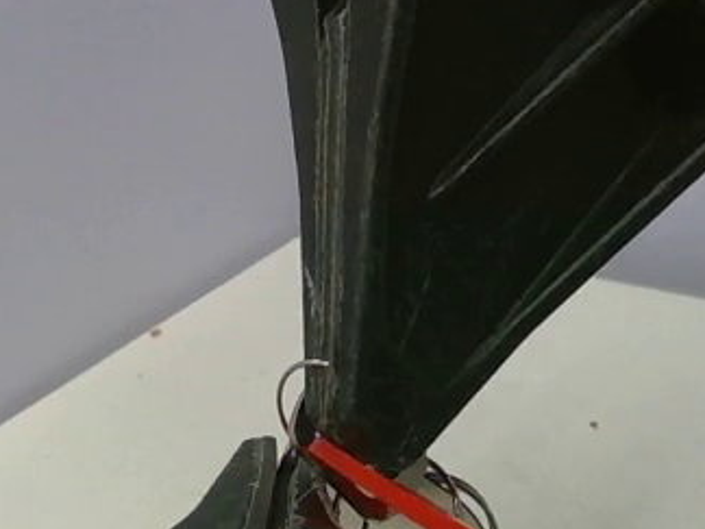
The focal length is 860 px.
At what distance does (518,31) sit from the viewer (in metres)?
0.129

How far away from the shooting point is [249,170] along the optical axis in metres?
0.971

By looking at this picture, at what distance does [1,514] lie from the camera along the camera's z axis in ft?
2.129

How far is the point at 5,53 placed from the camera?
73.4 centimetres

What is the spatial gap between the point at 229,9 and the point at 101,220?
0.259m

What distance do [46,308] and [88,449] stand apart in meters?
0.166

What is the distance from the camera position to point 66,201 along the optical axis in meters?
0.803

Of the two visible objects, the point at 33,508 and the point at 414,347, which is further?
the point at 33,508

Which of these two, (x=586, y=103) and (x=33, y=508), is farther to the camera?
(x=33, y=508)

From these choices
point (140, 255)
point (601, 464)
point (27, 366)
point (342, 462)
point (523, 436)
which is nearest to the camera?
point (342, 462)

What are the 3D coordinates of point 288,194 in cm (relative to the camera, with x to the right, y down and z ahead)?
(-7.7, -8.0, 102.4)

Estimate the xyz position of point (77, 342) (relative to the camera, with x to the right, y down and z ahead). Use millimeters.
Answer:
(-275, 78, 839)

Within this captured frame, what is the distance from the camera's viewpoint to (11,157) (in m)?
0.756

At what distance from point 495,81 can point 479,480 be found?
0.496 metres

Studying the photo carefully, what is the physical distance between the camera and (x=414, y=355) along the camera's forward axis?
0.128 metres

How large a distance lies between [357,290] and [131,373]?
72.5cm

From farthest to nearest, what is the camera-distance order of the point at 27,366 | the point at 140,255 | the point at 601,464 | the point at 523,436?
the point at 140,255
the point at 27,366
the point at 523,436
the point at 601,464

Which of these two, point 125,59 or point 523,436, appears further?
point 125,59

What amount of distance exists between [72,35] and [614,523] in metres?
0.607

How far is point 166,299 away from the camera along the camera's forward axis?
91.4cm

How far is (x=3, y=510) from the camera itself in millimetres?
654

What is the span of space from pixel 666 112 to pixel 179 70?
0.786 metres

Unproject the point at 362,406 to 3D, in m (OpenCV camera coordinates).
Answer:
(0.001, 0.021, 0.126)
